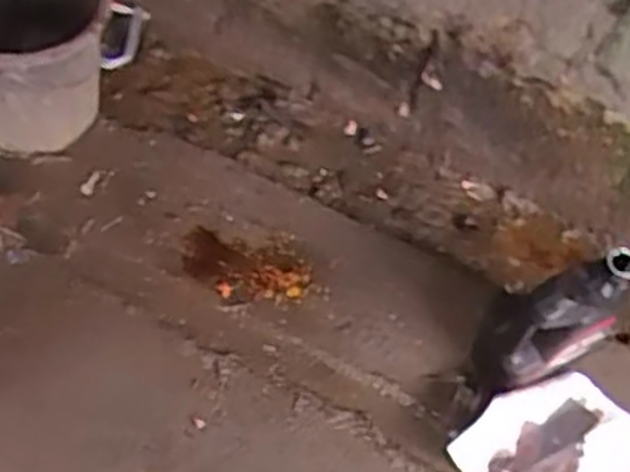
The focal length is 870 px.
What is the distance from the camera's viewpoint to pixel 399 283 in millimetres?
1513

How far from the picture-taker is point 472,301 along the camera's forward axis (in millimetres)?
1488

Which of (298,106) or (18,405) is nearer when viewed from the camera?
(18,405)

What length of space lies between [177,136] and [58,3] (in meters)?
0.30

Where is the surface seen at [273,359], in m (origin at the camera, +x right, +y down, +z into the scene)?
(-0.070, 0.208, 1.440)

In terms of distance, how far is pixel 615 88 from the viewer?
1.39 m

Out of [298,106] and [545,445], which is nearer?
[545,445]

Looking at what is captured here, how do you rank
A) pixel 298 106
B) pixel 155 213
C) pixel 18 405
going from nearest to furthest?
pixel 18 405
pixel 155 213
pixel 298 106

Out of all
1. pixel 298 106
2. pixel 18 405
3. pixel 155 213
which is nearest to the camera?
pixel 18 405

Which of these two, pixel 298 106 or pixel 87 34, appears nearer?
pixel 87 34

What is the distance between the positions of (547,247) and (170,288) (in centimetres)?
69.6

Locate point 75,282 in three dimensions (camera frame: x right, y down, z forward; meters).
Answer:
(-0.407, 0.080, 1.468)

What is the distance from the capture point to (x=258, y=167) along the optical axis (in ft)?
5.42

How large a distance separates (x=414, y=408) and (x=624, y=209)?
1.710 ft

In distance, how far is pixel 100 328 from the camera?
4.719ft

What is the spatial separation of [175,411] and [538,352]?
575mm

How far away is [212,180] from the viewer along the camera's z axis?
161.6cm

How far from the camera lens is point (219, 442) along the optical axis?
1357mm

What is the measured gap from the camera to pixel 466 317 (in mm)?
1466

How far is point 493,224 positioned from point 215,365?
0.59 meters

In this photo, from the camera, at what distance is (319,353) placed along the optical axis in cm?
145.7

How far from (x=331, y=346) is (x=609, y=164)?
0.56 metres

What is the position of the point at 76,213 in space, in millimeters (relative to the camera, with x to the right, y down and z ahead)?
(-427, -37, 1566)
